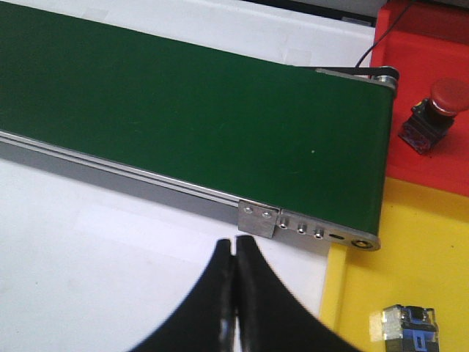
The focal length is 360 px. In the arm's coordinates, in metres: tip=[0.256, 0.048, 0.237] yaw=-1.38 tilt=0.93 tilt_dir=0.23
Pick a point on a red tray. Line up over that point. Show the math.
Red tray: pixel (427, 45)
Where the gripper would land: (254, 348)
Gap right in the picture ≈ 0.235 m
Gap up in the picture ≈ 0.329 m
Picture right, in the arm's axes = (cos(yaw), sin(yaw)) = (cos(-1.38), sin(-1.38)) = (0.190, -0.982)
Picture up, in the arm's axes = (-sin(yaw), cos(yaw)) = (0.982, 0.190)
Move = gap right × picture right + gap up × picture up = 0.235 × (0.190, -0.982) + 0.329 × (0.982, 0.190) = (0.368, -0.168) m
Target = tip + move = (0.256, 0.048) + (0.368, -0.168) = (0.624, -0.120) m
Length of the move = √(0.368² + (-0.168)²) = 0.405 m
Lined up before the move (within 0.02 m)? 0.405 ≥ 0.02, so no
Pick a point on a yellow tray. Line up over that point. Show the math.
Yellow tray: pixel (419, 268)
Where the gripper would land: (254, 348)
Gap right in the picture ≈ 0.153 m
Gap up in the picture ≈ 0.060 m
Picture right, in the arm's axes = (cos(yaw), sin(yaw)) = (cos(-1.38), sin(-1.38)) = (0.190, -0.982)
Picture up, in the arm's axes = (-sin(yaw), cos(yaw)) = (0.982, 0.190)
Move = gap right × picture right + gap up × picture up = 0.153 × (0.190, -0.982) + 0.060 × (0.982, 0.190) = (0.088, -0.139) m
Target = tip + move = (0.256, 0.048) + (0.088, -0.139) = (0.344, -0.091) m
Length of the move = √(0.088² + (-0.139)²) = 0.165 m
Lined up before the move (within 0.02 m)? 0.165 ≥ 0.02, so no
